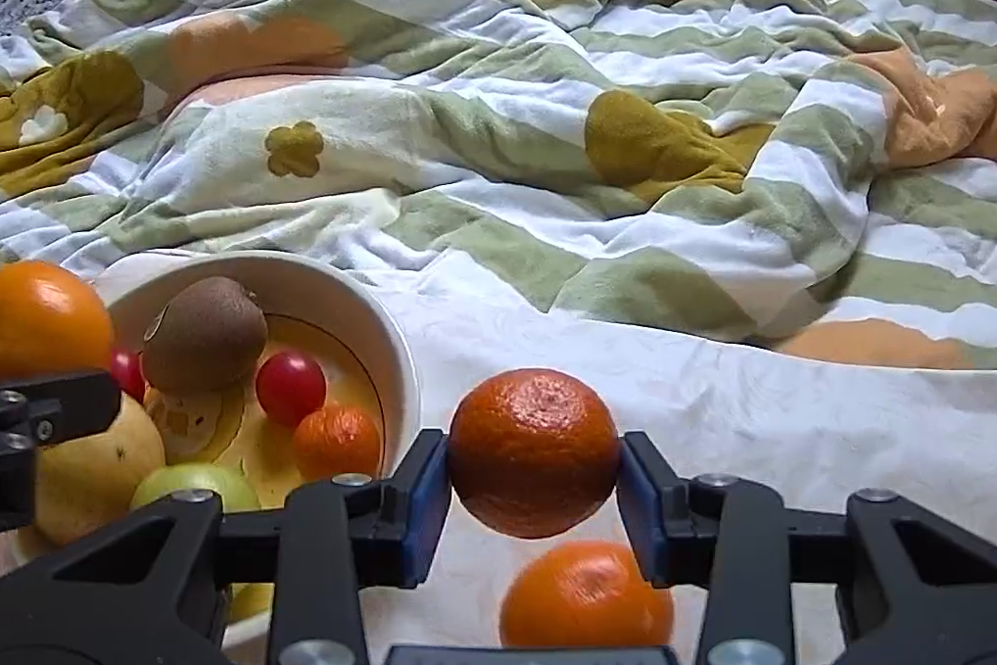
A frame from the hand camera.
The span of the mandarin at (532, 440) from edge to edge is 3.1 cm.
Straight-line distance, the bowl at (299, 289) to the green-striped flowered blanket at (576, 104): 41.4 cm.
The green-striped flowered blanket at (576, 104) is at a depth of 67.3 cm.
